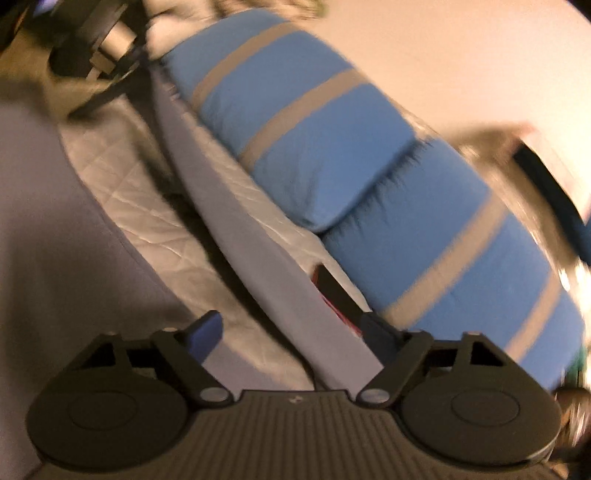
The Euclidean distance from the surface at (84, 342) to the surface at (504, 415) measures 17.7 cm.
From where the picture was taken, the surface at (438, 264) is about 41.0 cm away.
The depth offset of the surface at (348, 306) relative to the surface at (84, 342) is 26.4 cm.
Seen from the camera, the surface at (184, 301) lies at a depth of 19.1 cm.
The surface at (440, 219) appears at a camera distance of 41.7 cm.
